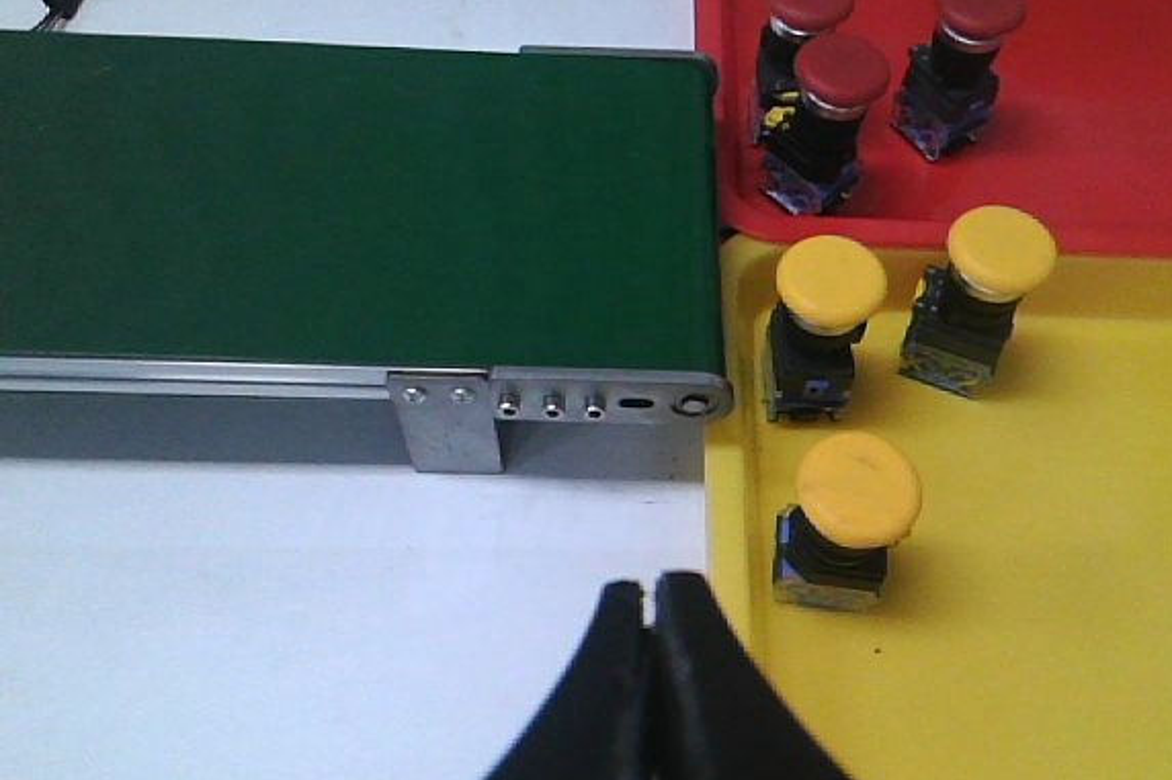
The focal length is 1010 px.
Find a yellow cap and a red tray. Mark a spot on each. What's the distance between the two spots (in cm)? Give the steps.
Yellow cap: at (857, 486), depth ≈ 30.3 cm
Red tray: at (1150, 130), depth ≈ 49.2 cm
Difference in the image plane ≈ 23.6 cm
Depth difference = 49.2 − 30.3 = 18.9 cm
Total distance = √(difference in the image plane² + depth difference²) = √(23.6² + 18.9²) = 30.2 cm
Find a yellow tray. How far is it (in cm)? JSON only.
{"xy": [1072, 690], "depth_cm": 34.6}
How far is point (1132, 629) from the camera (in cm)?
35.8
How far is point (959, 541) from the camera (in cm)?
37.4
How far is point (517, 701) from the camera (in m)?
0.340
